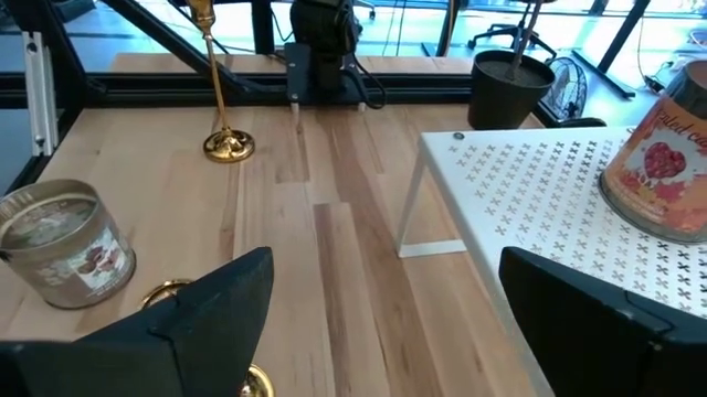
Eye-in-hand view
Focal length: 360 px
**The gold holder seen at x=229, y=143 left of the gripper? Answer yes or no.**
yes

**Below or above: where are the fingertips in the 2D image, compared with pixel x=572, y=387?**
above

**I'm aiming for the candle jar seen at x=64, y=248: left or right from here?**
left

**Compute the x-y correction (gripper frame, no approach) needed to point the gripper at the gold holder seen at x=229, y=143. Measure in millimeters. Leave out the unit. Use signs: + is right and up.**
-187, -43

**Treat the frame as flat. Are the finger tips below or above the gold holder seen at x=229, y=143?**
below

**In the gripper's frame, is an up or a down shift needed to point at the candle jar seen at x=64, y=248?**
down

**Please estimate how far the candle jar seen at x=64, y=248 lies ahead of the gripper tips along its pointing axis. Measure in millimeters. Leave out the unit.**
142

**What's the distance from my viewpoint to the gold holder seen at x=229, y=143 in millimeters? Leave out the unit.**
476

